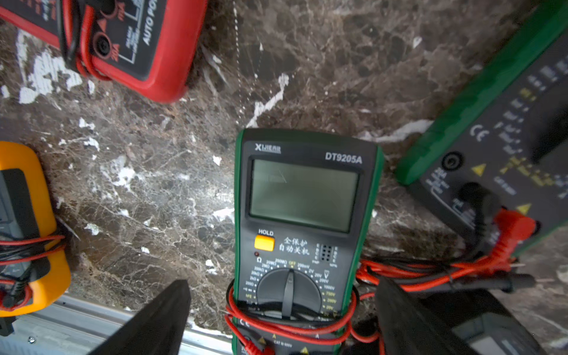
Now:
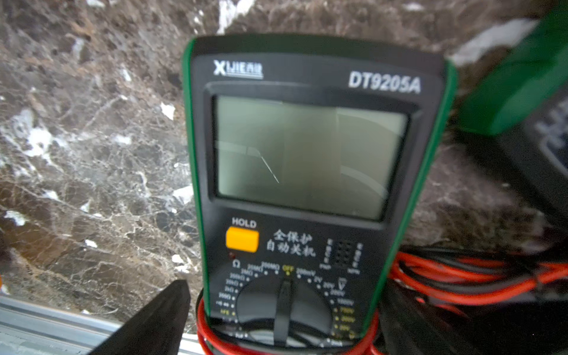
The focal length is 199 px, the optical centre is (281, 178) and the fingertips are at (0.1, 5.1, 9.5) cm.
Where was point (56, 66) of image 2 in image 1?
[149, 131]
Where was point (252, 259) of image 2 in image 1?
[269, 257]
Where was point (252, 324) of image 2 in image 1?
[266, 306]
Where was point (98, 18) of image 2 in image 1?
[181, 107]
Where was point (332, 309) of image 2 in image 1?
[321, 293]
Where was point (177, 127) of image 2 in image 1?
[221, 170]
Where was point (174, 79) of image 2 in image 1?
[223, 142]
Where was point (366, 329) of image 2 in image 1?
[345, 308]
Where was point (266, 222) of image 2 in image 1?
[279, 232]
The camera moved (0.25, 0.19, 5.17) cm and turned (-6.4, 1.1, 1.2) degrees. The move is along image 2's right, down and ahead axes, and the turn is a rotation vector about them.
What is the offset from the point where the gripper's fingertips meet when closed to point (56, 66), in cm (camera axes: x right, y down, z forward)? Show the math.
In image 1: (149, 131)
Lens distortion: small
Corrected for the turn = (149, 131) rotated by (6.4, -1.1, -1.2) degrees = (138, 109)
Parallax in x = 138 - 56 = 82 px
Pixels from centre = 138 - 281 = -143 px
Depth = (focal length * move right - pixels from centre * move ahead) / parallax = (199 * 0.25 - (-143) * 5.17) / 82 = (49.75 - (-739.31)) / 82 = 789.06 / 82 = 9.6 cm
Right of the camera ~ -10.9 cm
Down from the camera ~ -5.1 cm
From the fingertips = (right, down, depth) - fingertips = (-10.9, -5.1, 9.6) - (0.1, 5.1, 9.5) = (-11.0, -10.2, 0.1) cm
Would closing now pinch that exact spot? no
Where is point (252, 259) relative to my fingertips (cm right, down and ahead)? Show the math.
In image 1: (269, 257)
Lens distortion: small, but non-square pixels can throw off triangulation
Estimated depth ~ 8.2 cm
Right of the camera ~ -1.2 cm
Down from the camera ~ 3.1 cm
From the fingertips = (right, down, depth) - fingertips = (-1.2, 3.1, 8.2) - (0.1, 5.1, 9.5) = (-1.3, -2.0, -1.3) cm
Would closing now pinch that exact spot? no
